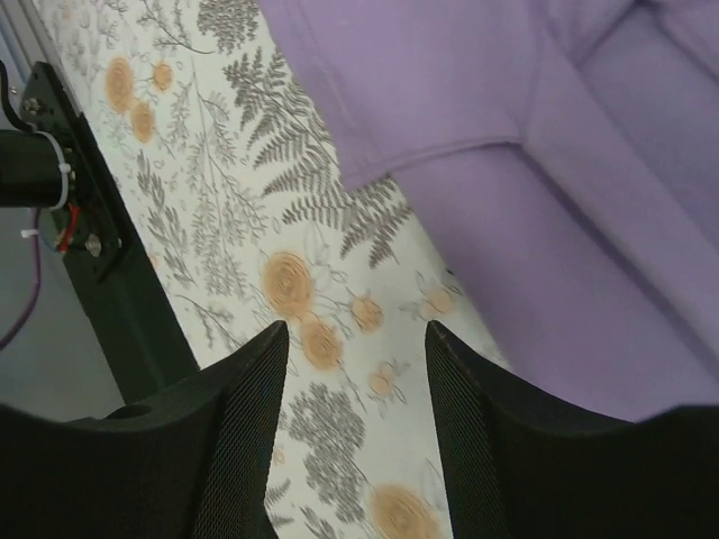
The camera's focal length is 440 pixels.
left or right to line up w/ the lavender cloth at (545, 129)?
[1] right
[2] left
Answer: 1
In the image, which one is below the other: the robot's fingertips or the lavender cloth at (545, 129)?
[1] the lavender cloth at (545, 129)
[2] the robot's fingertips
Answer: 2
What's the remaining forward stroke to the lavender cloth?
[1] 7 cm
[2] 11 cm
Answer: 1
